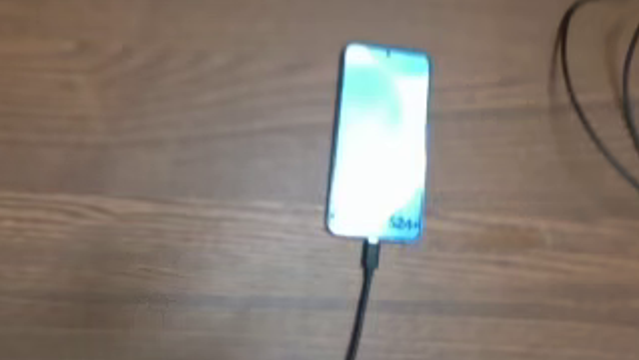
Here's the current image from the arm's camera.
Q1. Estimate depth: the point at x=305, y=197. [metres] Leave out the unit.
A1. 0.513

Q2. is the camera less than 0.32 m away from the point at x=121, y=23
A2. No

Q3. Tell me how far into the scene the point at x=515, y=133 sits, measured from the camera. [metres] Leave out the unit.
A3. 0.554

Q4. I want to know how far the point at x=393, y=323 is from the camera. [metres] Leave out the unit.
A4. 0.509

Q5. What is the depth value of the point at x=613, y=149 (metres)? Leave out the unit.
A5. 0.567

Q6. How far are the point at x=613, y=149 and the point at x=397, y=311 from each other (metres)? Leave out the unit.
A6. 0.242

